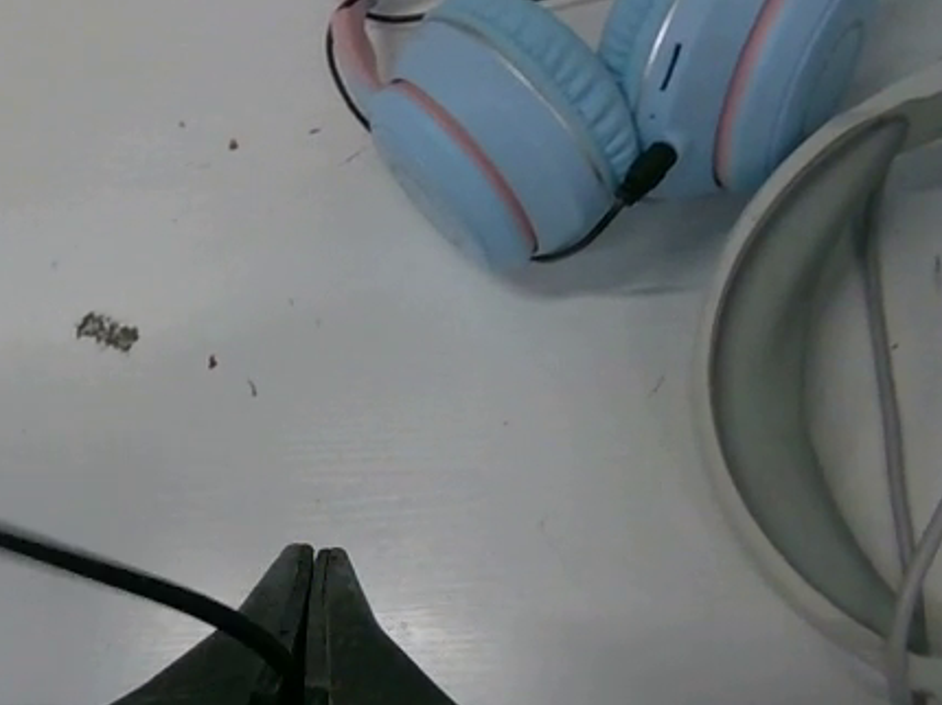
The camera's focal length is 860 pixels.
Operator: How far should the jaws open to grab the round earcup at (500,119)?
Robot: around 3 inches
Operator: Along the viewing direction, how far away is the round earcup at (500,119)?
Robot: around 9 inches
